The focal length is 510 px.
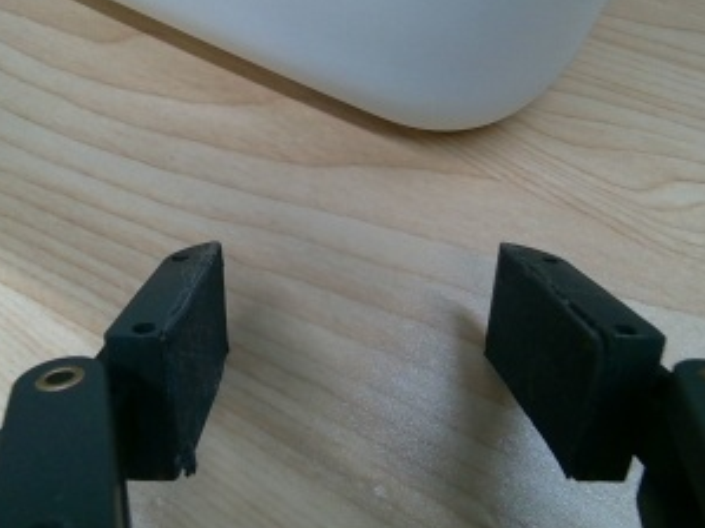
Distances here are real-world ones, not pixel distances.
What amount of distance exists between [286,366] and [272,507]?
2.6cm

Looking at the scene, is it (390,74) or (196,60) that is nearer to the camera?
(390,74)

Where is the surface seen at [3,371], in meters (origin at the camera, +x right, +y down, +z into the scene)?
(-0.071, 0.022, 0.099)

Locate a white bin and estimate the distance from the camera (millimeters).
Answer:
[385,43], 107 millimeters

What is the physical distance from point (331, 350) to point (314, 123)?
0.06 meters

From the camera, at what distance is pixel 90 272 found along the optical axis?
111 millimetres

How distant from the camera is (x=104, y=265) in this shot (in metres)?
0.11

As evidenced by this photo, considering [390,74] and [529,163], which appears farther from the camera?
[529,163]

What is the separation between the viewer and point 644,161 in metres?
0.14

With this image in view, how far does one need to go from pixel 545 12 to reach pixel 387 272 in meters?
0.06

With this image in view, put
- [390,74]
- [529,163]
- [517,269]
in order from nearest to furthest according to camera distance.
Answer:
[517,269] < [390,74] < [529,163]

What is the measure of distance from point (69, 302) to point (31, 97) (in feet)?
0.22

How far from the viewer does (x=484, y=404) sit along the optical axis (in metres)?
0.10

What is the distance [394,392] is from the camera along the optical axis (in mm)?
102

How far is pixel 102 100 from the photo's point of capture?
137 millimetres

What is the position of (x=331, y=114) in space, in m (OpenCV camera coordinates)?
(-0.006, -0.041, 0.139)

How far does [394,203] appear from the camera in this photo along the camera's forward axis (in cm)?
12.5

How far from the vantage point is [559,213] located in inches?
5.00
